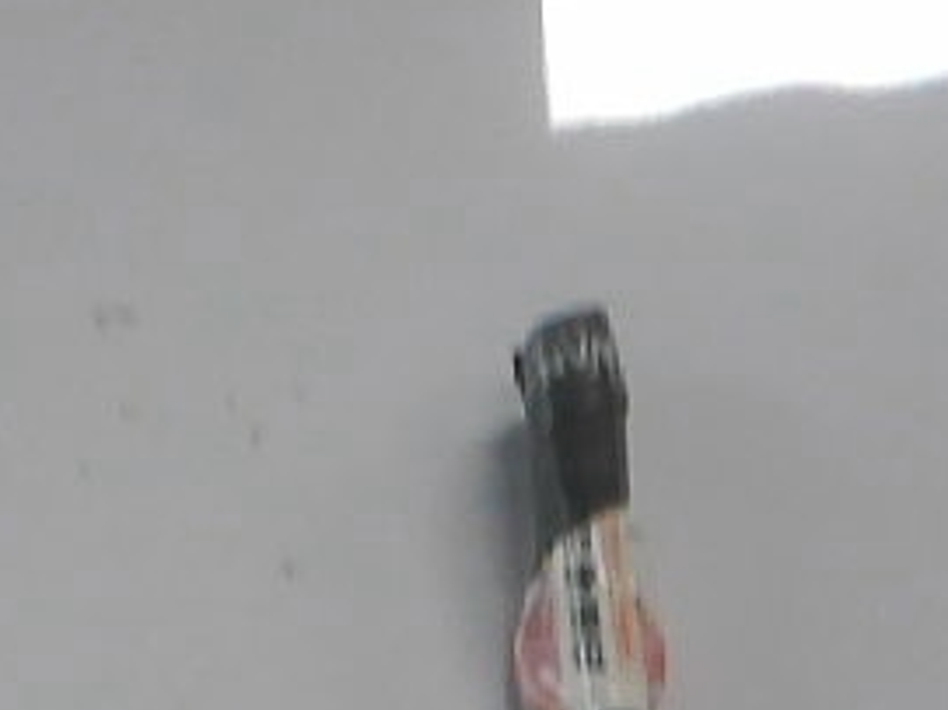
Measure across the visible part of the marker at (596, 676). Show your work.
Physical size ≈ 2.8 cm
Opposite edges: (519, 676), (662, 676)
Size in the image = 662 - 519 = 143 px
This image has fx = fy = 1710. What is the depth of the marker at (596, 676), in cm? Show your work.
Distance from the camera = focal length × physical size / size in the image = 1710 × 2.8 / 143 = 33.5 cm
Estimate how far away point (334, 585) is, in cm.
35.7
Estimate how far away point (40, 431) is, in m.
0.37
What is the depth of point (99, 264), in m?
0.38
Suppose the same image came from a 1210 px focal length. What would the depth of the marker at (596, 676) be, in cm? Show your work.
Distance from the camera = focal length × physical size / size in the image = 1210 × 2.8 / 143 = 23.7 cm
